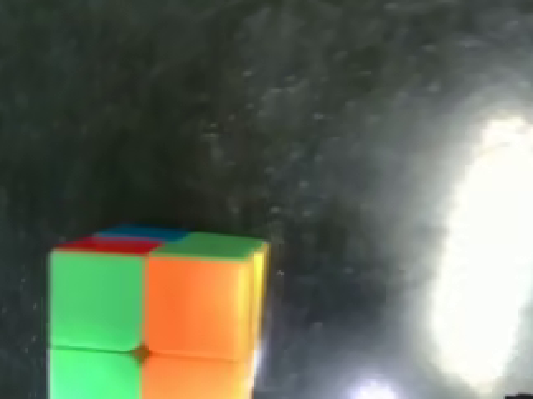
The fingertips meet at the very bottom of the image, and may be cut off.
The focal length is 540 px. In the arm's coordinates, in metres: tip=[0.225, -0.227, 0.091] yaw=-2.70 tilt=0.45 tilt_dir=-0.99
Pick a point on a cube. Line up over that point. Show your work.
Cube: at (154, 338)
Where the gripper would land: (291, 279)
Error right in the image ≈ -0.029 m
Error up in the image ≈ -0.002 m
Image right, in the arm's axes = (cos(yaw), sin(yaw)) = (cos(-2.70), sin(-2.70)) = (-0.904, -0.427)
Image up, in the arm's axes = (-sin(yaw), cos(yaw)) = (0.427, -0.904)
Move = error right × image right + error up × image up = -0.029 × (-0.904, -0.427) + (-0.002) × (0.427, -0.904) = (0.025, 0.014) m
Target = tip + move = (0.225, -0.227) + (0.025, 0.014) = (0.250, -0.213) m
Distance to move = √(0.025² + 0.014²) = 0.029 m
Lined up already (within 0.02 m)? 0.029 ≥ 0.02, so no
